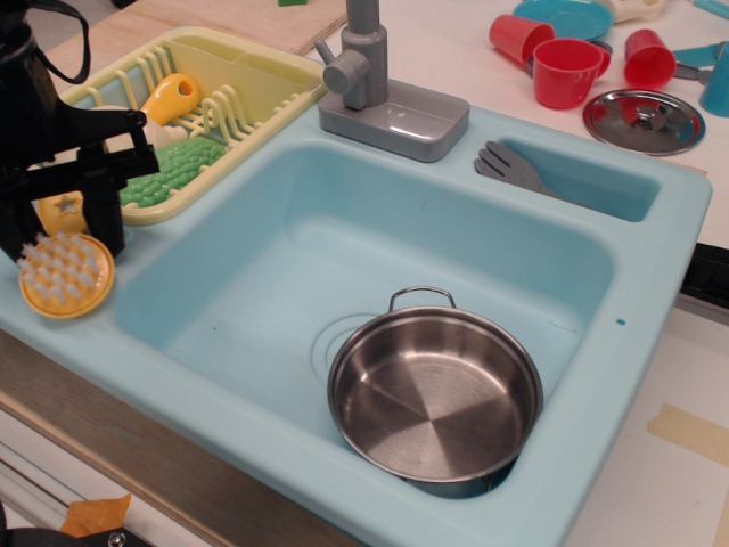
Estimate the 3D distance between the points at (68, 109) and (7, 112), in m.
0.040
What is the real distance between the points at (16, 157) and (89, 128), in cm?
3.3
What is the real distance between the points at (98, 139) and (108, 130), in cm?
0.6
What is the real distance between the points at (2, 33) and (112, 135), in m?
0.058
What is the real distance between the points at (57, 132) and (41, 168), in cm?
2.3
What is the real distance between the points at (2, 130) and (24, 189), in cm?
3.5
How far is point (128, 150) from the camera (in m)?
0.323
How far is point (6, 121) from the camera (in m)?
0.282
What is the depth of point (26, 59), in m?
0.281
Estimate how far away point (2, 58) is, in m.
0.259
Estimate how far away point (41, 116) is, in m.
0.286
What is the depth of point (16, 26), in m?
0.273
